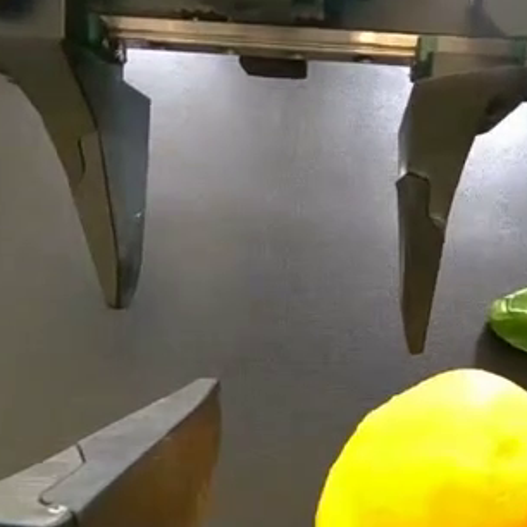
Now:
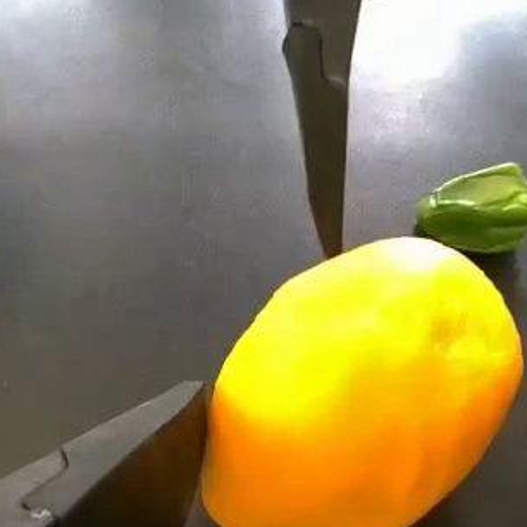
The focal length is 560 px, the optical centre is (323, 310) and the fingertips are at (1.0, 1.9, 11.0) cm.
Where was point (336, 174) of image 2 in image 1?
[427, 295]
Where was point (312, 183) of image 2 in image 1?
[406, 298]
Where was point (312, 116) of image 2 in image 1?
[413, 247]
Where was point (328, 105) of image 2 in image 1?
[427, 239]
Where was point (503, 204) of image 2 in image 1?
out of view
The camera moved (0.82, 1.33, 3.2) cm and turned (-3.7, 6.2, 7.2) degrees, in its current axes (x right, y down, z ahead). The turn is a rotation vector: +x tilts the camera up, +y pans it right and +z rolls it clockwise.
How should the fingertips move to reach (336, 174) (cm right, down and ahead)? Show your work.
In image 1: (427, 295)
Lens distortion: small
Without the rotation = (427, 295) rotated by (3.7, -6.2, -7.2) degrees = (361, 250)
Disparity in y = 250 - 174 = 76 px
Pixels from centre = 250 - 310 = -60 px
Depth = (focal length * move down - pixels from centre * move ahead) / disparity = (560 * 1.33 - (-60) * 3.2) / 76 = (744.8 - (-192)) / 76 = 936.8 / 76 = 12.3 cm
Right of the camera = (x - centre x) * depth / focal length = (336 - 323) * 12.3 / 560 = 0.3 cm
Down from the camera = (y - centre y) * depth / focal length = (174 - 310) * 12.3 / 560 = -3.0 cm
From the fingertips = (right, down, depth) - fingertips = (0.3, -3.0, 12.3) - (1.0, 1.9, 11.0) = (-0.7, -4.9, 1.3) cm
If I closed now, would that point be between the fingertips? no
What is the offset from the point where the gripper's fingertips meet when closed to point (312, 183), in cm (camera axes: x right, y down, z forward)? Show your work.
In image 1: (406, 298)
Lens distortion: small
Without the rotation = (406, 298) rotated by (3.7, -6.2, -7.2) degrees = (341, 256)
Disparity in y = 256 - 183 = 73 px
Pixels from centre = 256 - 310 = -54 px
Depth = (focal length * move down - pixels from centre * move ahead) / disparity = (560 * 1.33 - (-54) * 3.2) / 73 = (744.8 - (-172.8)) / 73 = 917.6 / 73 = 12.6 cm
Right of the camera = (x - centre x) * depth / focal length = (312 - 323) * 12.6 / 560 = -0.2 cm
Down from the camera = (y - centre y) * depth / focal length = (183 - 310) * 12.6 / 560 = -2.9 cm
From the fingertips = (right, down, depth) - fingertips = (-0.2, -2.9, 12.6) - (1.0, 1.9, 11.0) = (-1.2, -4.8, 1.6) cm
If I closed now, would that point be between the fingertips? no
